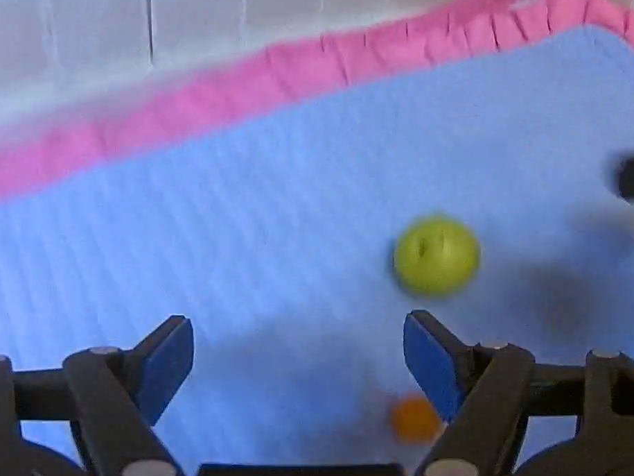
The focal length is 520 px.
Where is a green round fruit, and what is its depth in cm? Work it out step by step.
Position in the image: (437, 257)
Opposite edges: (437, 216), (437, 295)
Apparent span = 295 − 216 = 79 px
Real span ≈ 4.4 cm
Distance from the camera = focal length × real span ÷ apparent span = 520 × 4.4 ÷ 79 = 29.0 cm
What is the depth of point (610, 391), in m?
0.07
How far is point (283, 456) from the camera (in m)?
0.22
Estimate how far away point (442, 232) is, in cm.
27.1
